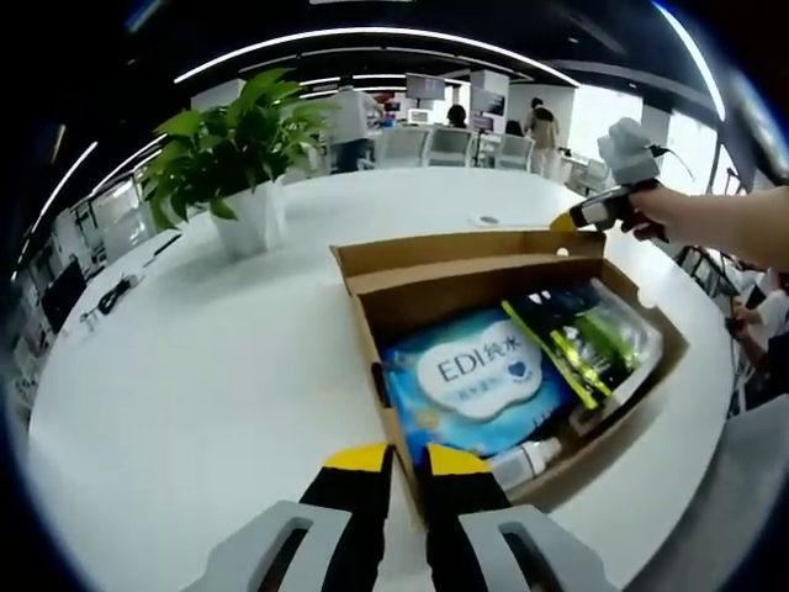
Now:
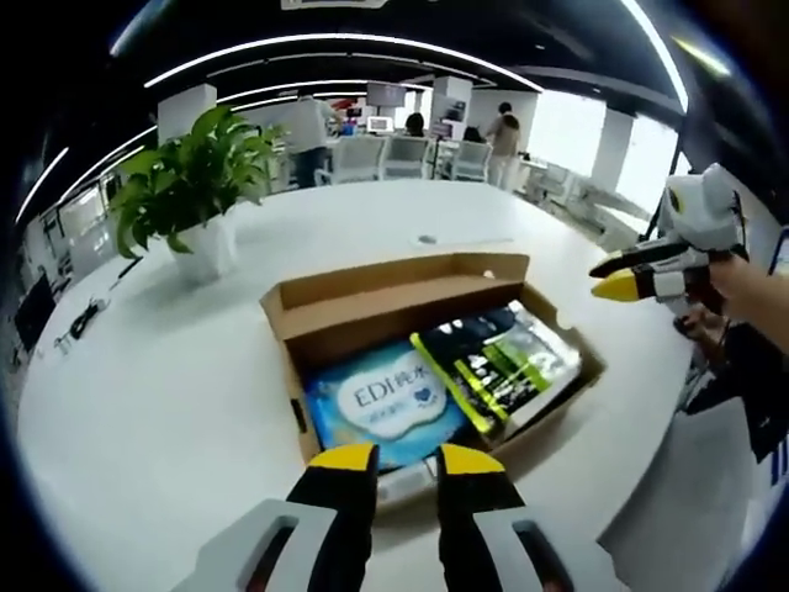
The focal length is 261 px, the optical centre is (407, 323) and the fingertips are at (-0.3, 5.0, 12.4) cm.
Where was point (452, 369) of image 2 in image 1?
[550, 341]
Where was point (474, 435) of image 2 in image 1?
[565, 419]
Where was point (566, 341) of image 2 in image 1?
[648, 320]
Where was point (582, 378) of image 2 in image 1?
[666, 358]
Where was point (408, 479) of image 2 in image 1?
[503, 468]
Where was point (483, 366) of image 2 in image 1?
[579, 340]
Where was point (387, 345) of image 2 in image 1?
[472, 314]
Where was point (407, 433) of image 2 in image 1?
[500, 413]
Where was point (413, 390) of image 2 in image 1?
[507, 363]
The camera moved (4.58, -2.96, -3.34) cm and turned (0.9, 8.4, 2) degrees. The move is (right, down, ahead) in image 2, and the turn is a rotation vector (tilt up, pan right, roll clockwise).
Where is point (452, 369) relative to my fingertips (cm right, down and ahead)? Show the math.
Match in image 1: (550, 341)
Lens distortion: too large to triangulate
Depth by eye ≈ 23.8 cm
Right of the camera = (x − centre x) × depth ÷ focal length = (452 − 407) × 23.8 ÷ 261 = 4.1 cm
Down from the camera = (y − centre y) × depth ÷ focal length = (369 − 323) × 23.8 ÷ 261 = 4.2 cm
Offset = (right, down, depth) − fingertips = (4.1, 4.2, 23.8) − (-0.3, 5.0, 12.4) = (4.4, -0.8, 11.4) cm
Is that point where the fingertips would close? no
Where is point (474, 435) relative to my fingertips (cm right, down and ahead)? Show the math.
Match in image 1: (565, 419)
Lens distortion: too large to triangulate
Depth by eye ≈ 23.8 cm
Right of the camera ≈ 6.6 cm
Down from the camera ≈ 11.2 cm
Offset = (right, down, depth) − fingertips = (6.6, 11.2, 23.8) − (-0.3, 5.0, 12.4) = (6.9, 6.2, 11.4) cm
Is that point where the fingertips would close? no
